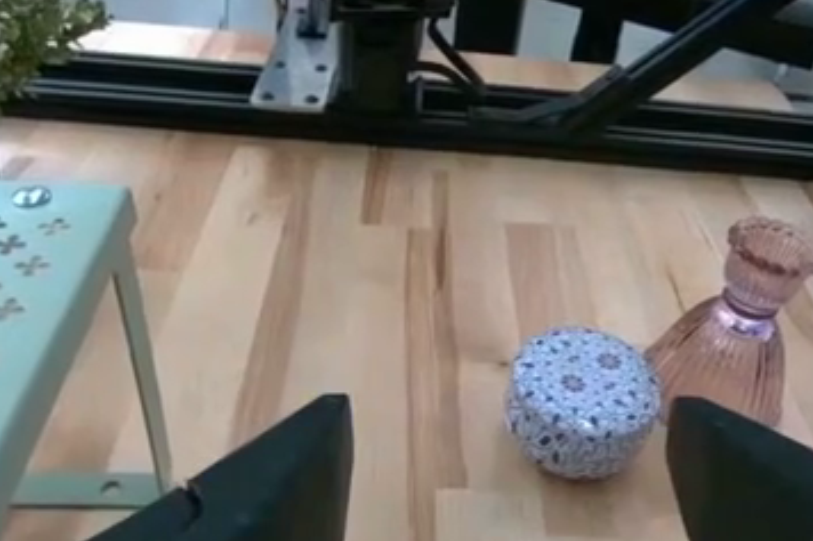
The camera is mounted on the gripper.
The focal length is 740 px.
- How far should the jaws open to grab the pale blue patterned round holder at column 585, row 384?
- approximately 6.1 cm
